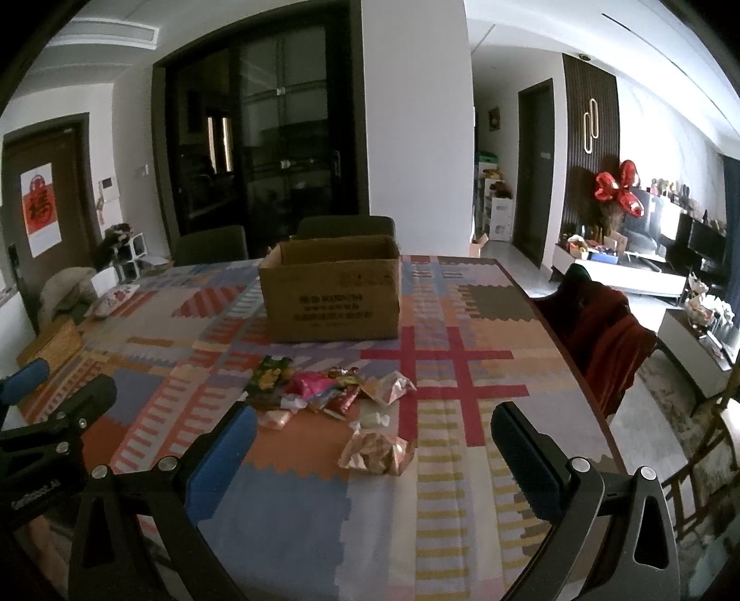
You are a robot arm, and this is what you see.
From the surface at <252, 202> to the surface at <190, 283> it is 1.109 m.
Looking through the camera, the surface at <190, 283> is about 0.818 m away.
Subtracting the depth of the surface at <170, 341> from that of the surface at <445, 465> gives -0.231 m.
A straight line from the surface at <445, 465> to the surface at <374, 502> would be 0.093 m long.
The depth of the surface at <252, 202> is 1.684 m.
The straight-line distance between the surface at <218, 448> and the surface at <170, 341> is 0.612 m.
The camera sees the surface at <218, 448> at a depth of 0.074 m.
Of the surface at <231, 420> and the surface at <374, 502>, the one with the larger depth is the surface at <374, 502>.
